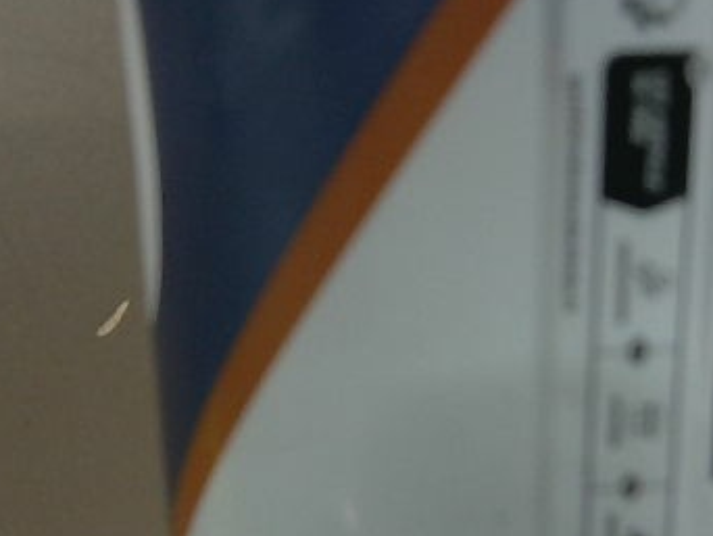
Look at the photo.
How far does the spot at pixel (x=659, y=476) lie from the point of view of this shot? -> 0.093 m
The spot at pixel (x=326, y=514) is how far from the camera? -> 0.092 m
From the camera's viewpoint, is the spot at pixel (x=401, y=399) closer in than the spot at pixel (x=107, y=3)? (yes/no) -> yes
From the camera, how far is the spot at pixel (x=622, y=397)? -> 0.091 m
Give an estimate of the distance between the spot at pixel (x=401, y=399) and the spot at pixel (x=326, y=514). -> 0.014 m
